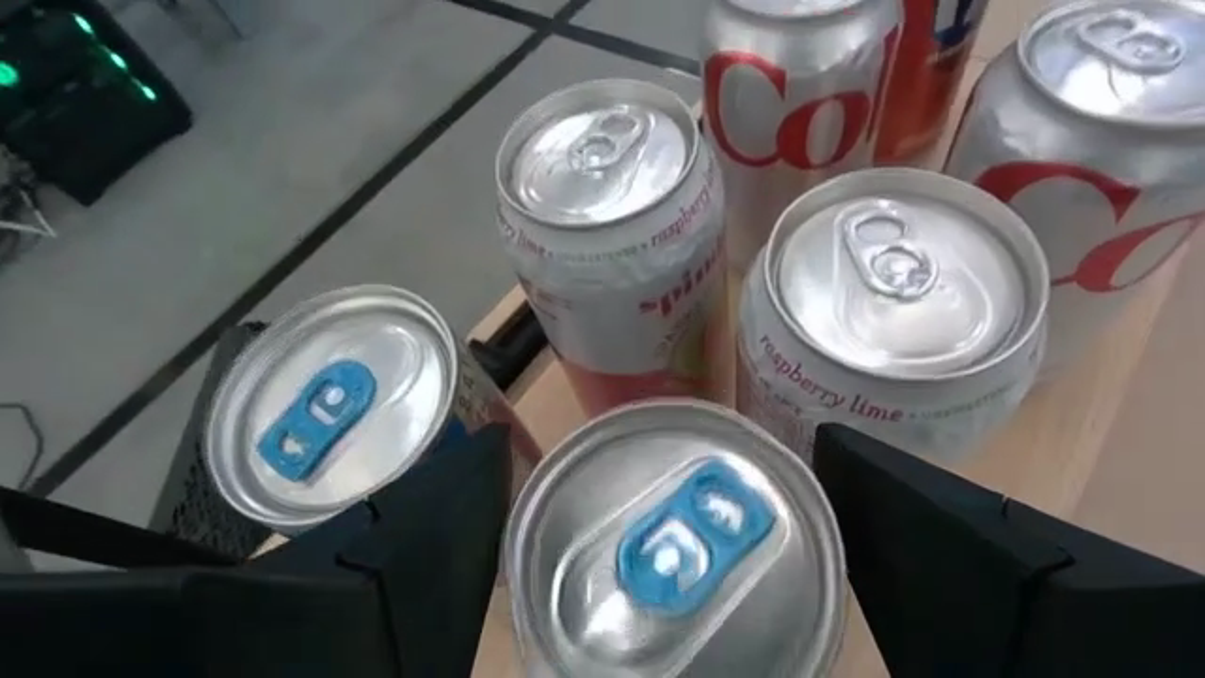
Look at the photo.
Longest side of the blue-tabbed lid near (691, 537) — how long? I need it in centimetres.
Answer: 2.2 centimetres.
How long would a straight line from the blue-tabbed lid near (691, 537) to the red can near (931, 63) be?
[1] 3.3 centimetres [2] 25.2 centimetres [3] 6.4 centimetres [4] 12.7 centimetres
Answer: 2
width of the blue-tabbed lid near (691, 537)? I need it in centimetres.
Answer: 1.2 centimetres.
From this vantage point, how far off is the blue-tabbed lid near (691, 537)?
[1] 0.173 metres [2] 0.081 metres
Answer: 2
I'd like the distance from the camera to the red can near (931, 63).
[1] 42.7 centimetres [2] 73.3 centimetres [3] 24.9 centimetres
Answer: 3
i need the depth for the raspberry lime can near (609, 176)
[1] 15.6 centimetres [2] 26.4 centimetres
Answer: 1
